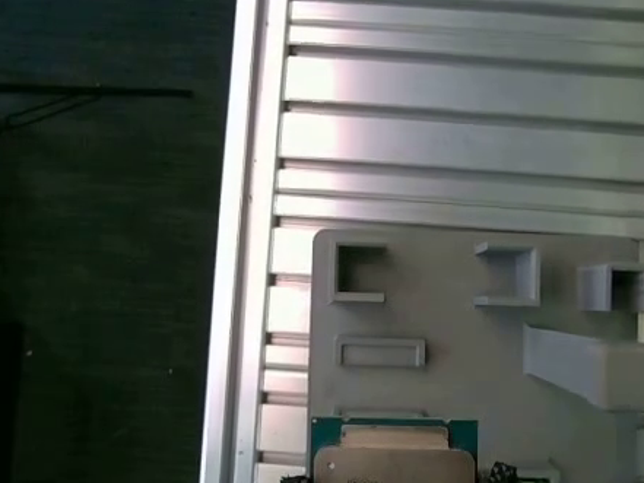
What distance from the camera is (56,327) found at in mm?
1255

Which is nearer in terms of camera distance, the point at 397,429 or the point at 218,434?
the point at 397,429

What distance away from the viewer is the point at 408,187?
15.55 inches

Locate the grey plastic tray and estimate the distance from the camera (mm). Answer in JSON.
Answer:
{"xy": [462, 353], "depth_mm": 373}

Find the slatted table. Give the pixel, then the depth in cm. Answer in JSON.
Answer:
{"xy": [506, 105], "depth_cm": 39.4}

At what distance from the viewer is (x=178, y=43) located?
50.76 inches

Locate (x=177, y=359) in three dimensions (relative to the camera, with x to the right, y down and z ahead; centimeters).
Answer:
(-30.2, 24.9, 122.3)

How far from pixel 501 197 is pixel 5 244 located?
1204 millimetres

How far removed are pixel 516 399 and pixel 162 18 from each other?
3.929ft

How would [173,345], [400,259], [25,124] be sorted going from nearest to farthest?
[400,259] < [173,345] < [25,124]

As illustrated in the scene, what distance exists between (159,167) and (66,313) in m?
0.370

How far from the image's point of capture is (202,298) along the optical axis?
48.41 inches

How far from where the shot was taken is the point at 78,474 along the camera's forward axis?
1.220 meters

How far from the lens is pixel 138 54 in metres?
1.299

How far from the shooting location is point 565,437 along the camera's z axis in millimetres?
365

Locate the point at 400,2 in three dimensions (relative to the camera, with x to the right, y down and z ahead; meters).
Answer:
(0.056, -0.167, 0.409)

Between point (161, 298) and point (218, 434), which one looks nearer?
point (218, 434)

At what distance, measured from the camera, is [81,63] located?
1313 mm

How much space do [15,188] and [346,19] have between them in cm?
111.8
